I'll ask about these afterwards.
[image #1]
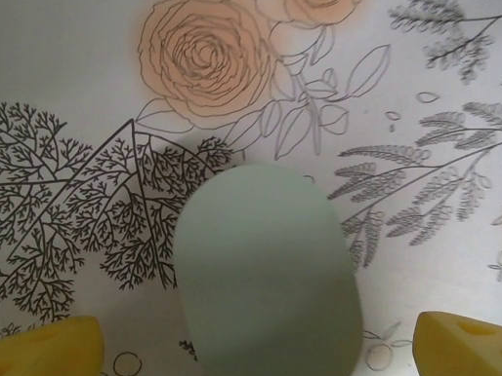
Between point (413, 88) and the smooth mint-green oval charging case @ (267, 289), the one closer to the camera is the smooth mint-green oval charging case @ (267, 289).
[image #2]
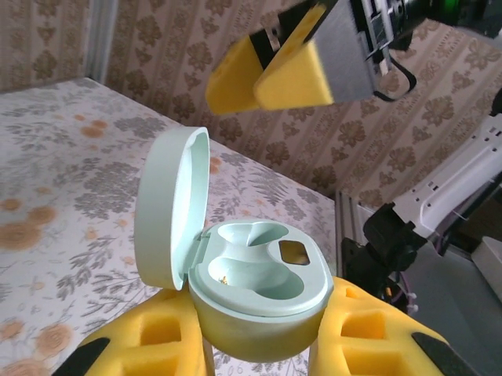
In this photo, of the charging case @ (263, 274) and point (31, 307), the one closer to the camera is the charging case @ (263, 274).
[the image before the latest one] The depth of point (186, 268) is 8.2 centimetres.
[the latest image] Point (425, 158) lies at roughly 74.3 centimetres from the camera.
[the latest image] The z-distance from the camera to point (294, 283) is 8.1 centimetres.
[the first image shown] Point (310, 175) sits 11.3 centimetres from the camera.
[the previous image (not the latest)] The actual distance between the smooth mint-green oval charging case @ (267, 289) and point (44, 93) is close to 8.0 centimetres.
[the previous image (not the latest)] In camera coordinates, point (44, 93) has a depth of 10.4 centimetres.
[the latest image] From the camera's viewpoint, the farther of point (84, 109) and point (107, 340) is point (84, 109).
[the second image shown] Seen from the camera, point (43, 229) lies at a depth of 38.1 centimetres.
